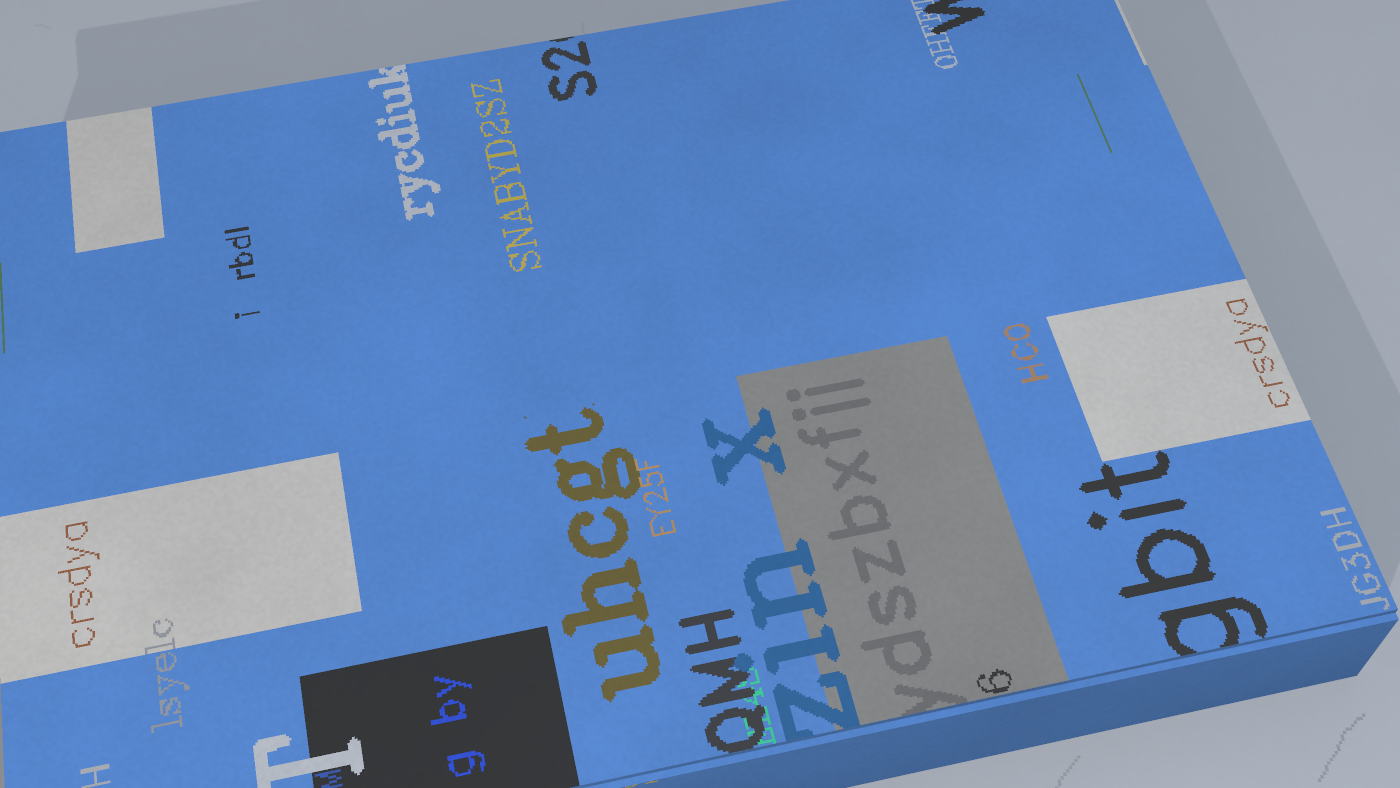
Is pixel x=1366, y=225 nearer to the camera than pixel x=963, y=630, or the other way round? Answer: pixel x=963, y=630
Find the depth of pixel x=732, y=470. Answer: around 26.1 cm
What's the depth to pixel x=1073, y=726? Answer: around 25.8 cm
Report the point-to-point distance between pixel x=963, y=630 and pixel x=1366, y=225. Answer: around 11.0 cm
